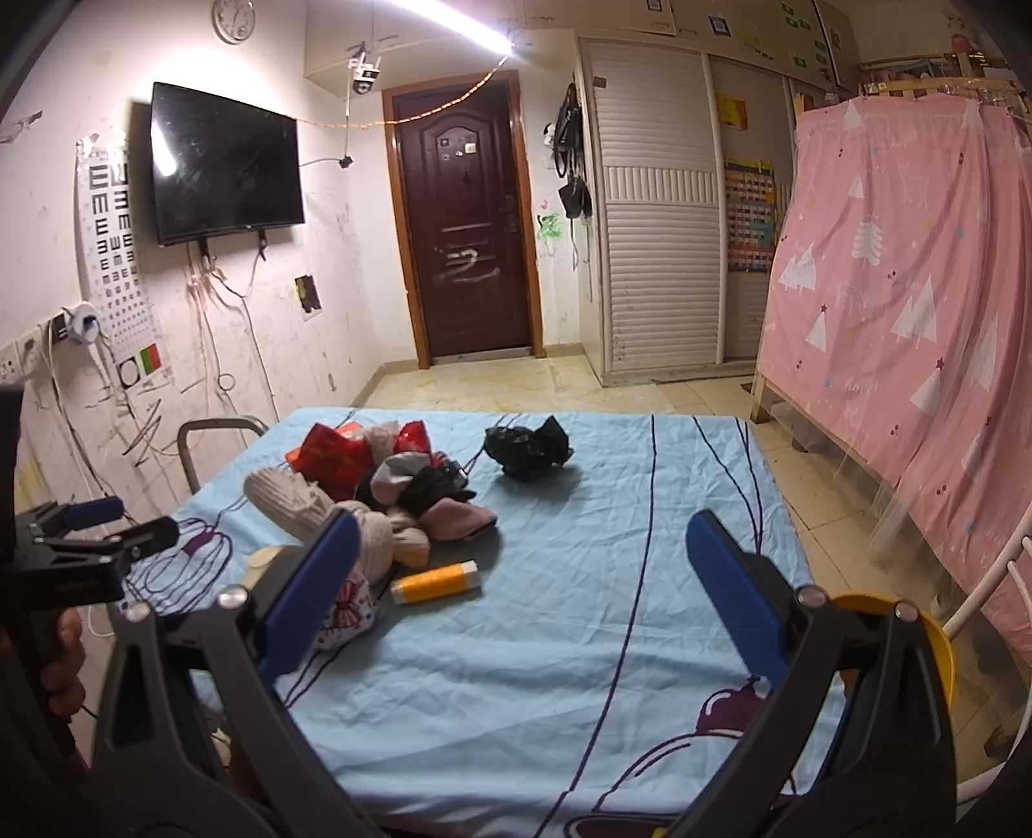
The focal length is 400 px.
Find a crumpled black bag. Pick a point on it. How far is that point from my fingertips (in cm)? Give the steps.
Where the fingertips would meet: at (526, 516), depth ≈ 12.9 cm
Crumpled black bag: at (529, 444), depth ≈ 32.4 cm
Ahead = object depth - fingertip depth = 32.4 - 12.9 = 19.5 cm
Right of the fingertips ≈ 0.5 cm
Down from the fingertips ≈ -0.6 cm
Straight-line distance = √(ahead² + right² + down²) = √(19.5² + 0.5² + (-0.6)²) = 19.5 cm
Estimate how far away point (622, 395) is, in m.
2.140
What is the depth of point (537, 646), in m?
0.194
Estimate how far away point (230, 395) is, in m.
1.128
